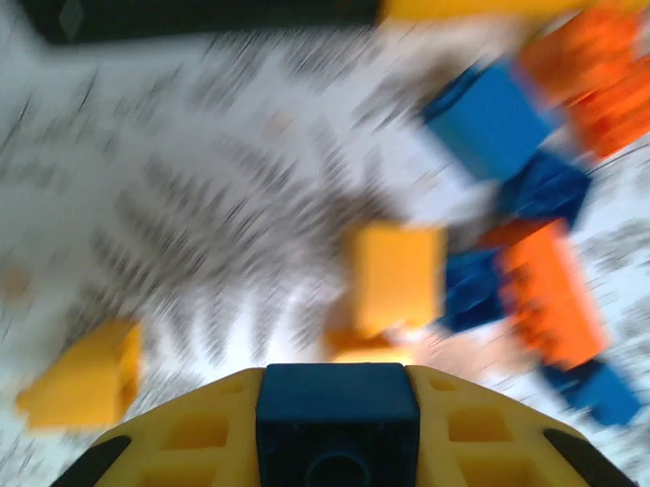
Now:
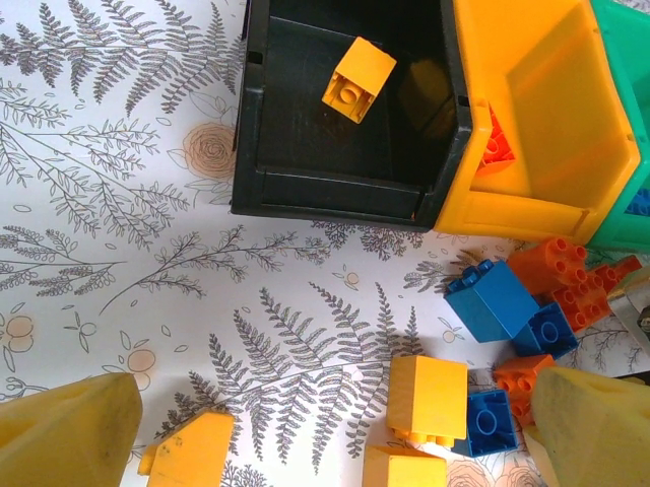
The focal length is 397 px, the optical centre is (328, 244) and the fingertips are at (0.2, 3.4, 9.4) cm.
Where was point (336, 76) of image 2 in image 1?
out of view
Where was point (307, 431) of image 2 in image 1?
[242, 328]
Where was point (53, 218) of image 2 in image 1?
out of view
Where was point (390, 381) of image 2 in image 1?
[341, 259]
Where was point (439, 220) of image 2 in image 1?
[391, 2]
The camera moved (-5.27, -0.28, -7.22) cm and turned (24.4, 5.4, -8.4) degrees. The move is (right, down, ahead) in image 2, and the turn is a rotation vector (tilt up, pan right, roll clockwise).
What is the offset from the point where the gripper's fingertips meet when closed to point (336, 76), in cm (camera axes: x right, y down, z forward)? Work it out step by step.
In image 1: out of view, so can't triangulate
Estimated depth ≈ 25.5 cm
Right of the camera = (x - centre x) × depth / focal length = (336 - 328) × 25.5 / 397 = 0.5 cm
Down from the camera = (y - centre y) × depth / focal length = (76 - 244) × 25.5 / 397 = -10.8 cm
From the fingertips = (right, down, depth) - fingertips = (0.5, -10.8, 25.5) - (0.2, 3.4, 9.4) = (0.3, -14.2, 16.1) cm
Between the fingers? no
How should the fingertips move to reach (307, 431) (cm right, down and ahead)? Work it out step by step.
In image 1: (242, 328)
Lens distortion: small
Corrected for the turn = (242, 328) rotated by (-24.4, -5.4, 8.4) degrees = (150, 520)
Parallax in x = 150 - 307 = -157 px
Pixels from centre = 150 - 328 = -178 px
Depth = (focal length × move right - pixels from centre × move ahead) / parallax = (397 × (-5.27) - (-178) × (-7.22)) / (-157) = (-2092.19 - 1285.16) / (-157) = -3377.35 / (-157) = 21.5 cm
Right of the camera = (x - centre x) × depth / focal length = (307 - 328) × 21.5 / 397 = -1.1 cm
Down from the camera = (y - centre y) × depth / focal length = (431 - 244) × 21.5 / 397 = 10.1 cm
From the fingertips = (right, down, depth) - fingertips = (-1.1, 10.1, 21.5) - (0.2, 3.4, 9.4) = (-1.3, 6.7, 12.1) cm
Between the fingers? no
